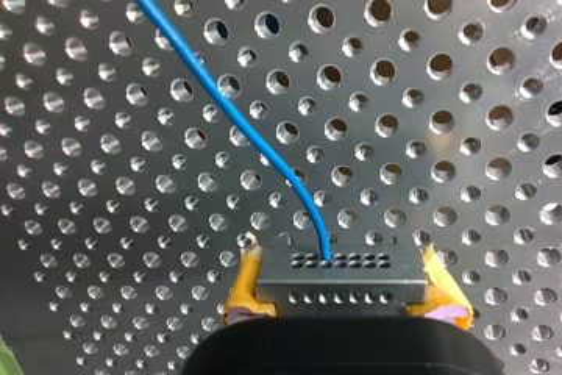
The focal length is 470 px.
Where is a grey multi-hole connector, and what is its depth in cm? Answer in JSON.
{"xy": [366, 283], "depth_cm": 11.2}
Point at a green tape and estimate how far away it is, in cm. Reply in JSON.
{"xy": [8, 357], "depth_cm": 28.8}
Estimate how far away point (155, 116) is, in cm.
19.5
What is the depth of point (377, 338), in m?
0.08
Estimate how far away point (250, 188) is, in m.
0.20
